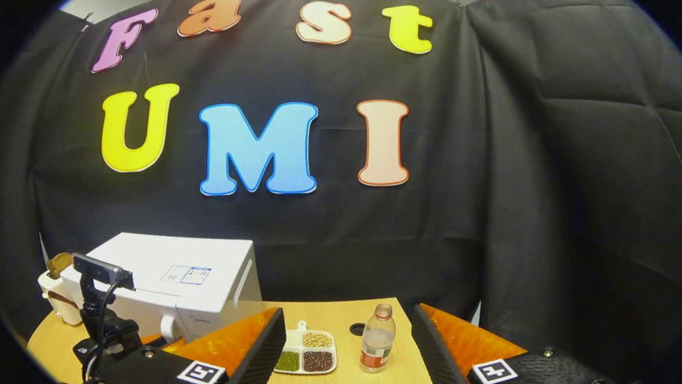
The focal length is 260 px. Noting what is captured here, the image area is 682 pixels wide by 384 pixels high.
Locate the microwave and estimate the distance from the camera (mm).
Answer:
(189, 282), 356 mm

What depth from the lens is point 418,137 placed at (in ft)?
2.472

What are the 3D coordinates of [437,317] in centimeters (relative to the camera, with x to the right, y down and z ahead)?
(5.3, 7.8, 11.5)

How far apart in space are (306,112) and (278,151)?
5.96 inches

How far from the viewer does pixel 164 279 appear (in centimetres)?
34.4

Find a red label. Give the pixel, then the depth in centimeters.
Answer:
[372, 359], 38.6 centimeters

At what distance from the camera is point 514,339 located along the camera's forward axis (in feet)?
1.523

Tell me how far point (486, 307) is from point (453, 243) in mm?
267

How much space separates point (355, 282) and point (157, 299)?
0.610 meters

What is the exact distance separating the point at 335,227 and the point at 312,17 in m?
0.806

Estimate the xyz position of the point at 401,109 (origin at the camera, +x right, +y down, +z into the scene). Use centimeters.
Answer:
(18.7, -29.3, 73.5)

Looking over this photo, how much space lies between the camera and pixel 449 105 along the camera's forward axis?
742 mm

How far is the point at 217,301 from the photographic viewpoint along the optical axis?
0.322 meters

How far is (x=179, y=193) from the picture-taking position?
0.642 metres

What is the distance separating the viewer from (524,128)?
0.568m

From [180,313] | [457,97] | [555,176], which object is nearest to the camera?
[180,313]

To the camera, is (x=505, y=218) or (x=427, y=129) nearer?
(x=505, y=218)

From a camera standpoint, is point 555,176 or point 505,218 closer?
point 555,176

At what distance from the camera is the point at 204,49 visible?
1.923 feet
